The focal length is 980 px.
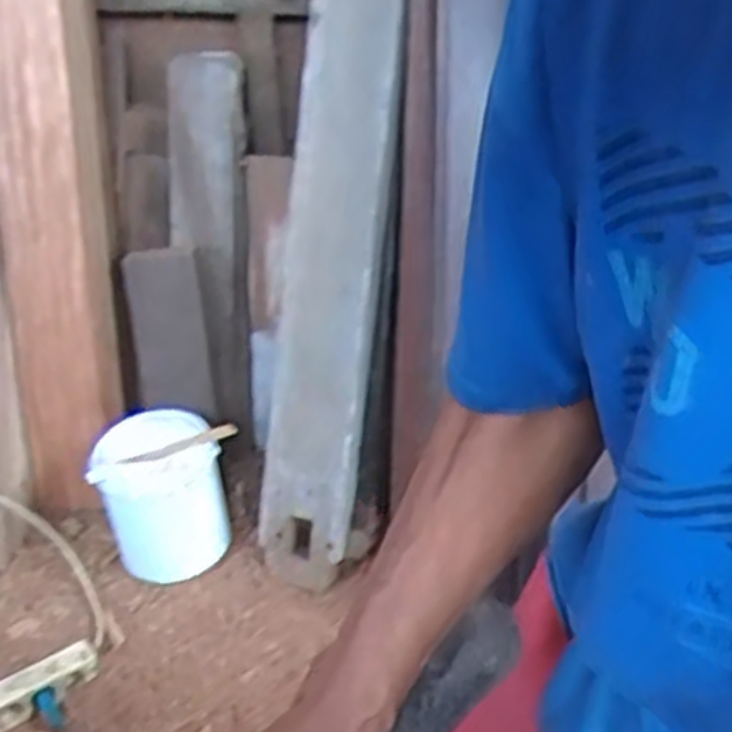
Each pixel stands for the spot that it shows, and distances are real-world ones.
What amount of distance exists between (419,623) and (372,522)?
1064mm

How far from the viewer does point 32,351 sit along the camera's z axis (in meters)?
1.573

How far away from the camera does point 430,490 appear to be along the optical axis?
1.645 feet

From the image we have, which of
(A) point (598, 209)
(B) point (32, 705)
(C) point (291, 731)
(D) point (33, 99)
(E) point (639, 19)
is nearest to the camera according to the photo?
(E) point (639, 19)

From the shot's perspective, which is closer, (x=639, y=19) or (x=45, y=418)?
(x=639, y=19)

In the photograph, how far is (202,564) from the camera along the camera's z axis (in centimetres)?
153.0

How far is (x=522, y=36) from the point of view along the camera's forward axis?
309mm

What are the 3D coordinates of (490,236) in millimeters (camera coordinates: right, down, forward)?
(49, -51, 382)

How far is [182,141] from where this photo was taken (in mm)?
1646

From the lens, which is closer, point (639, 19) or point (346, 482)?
point (639, 19)

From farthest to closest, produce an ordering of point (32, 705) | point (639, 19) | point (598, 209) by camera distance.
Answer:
point (32, 705)
point (598, 209)
point (639, 19)

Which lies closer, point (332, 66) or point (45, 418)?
point (332, 66)

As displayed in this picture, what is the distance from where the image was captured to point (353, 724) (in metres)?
0.475

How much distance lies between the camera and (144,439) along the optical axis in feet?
4.759

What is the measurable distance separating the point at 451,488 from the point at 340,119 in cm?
103.2

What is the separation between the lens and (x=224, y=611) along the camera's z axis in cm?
148.1

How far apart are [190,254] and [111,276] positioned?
195 mm

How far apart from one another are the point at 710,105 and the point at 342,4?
4.130 ft

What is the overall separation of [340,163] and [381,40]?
0.604 ft

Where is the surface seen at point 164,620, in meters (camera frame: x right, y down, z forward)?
(-0.298, 0.376, 1.452)

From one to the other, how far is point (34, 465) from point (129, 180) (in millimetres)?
544

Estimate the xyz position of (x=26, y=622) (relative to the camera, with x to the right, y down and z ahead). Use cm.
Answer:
(-49.4, 37.3, 143.5)

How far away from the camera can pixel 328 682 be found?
48.8 centimetres
